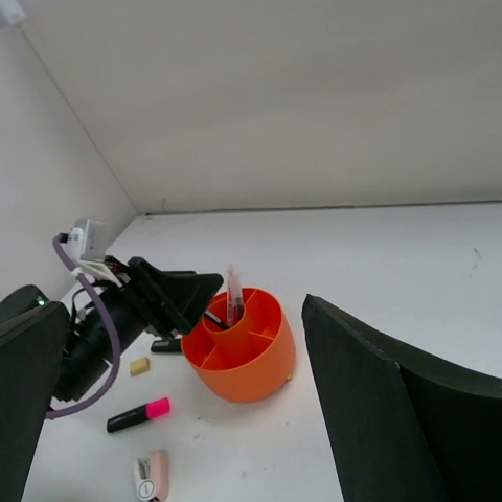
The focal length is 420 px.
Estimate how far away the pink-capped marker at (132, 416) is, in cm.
66.2
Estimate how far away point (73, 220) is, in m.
1.074
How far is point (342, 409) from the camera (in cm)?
10.9
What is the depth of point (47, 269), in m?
1.016
